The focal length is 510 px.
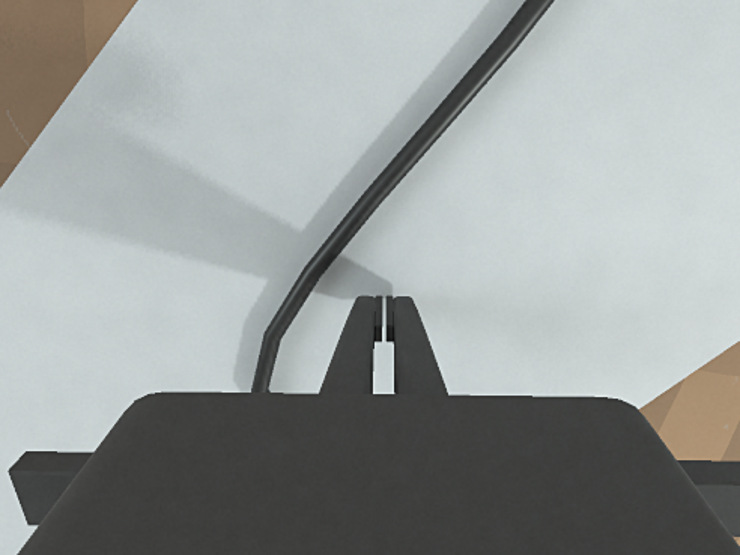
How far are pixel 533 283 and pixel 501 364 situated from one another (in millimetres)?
33

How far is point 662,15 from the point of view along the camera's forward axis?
140 millimetres

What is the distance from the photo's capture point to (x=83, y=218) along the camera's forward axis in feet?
0.531

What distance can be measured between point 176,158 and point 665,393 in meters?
0.192

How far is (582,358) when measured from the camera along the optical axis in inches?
7.26

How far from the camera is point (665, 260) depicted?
0.169 metres

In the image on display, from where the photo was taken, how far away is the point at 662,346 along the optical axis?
0.599 ft

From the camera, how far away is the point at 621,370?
18.7cm

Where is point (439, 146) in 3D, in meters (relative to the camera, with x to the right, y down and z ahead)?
(0.021, -0.040, 0.154)

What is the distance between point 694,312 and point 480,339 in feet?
0.248

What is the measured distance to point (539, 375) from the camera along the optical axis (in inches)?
7.36

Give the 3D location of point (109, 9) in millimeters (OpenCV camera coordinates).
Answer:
(-71, -72, 139)

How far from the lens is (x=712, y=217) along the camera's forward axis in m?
0.163

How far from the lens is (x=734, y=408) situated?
0.637 ft

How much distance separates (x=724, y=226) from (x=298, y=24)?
14.7cm

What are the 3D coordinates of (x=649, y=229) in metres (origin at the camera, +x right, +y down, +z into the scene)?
(0.091, -0.016, 0.165)
